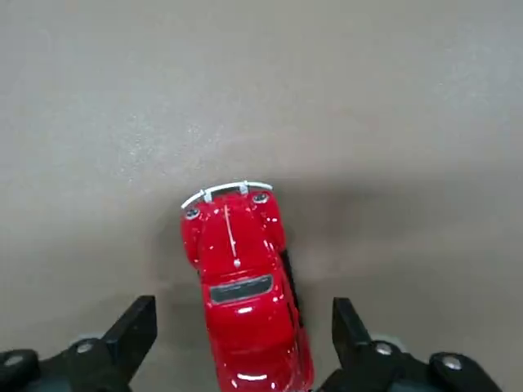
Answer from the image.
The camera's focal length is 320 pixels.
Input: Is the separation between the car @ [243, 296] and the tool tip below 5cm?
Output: Yes
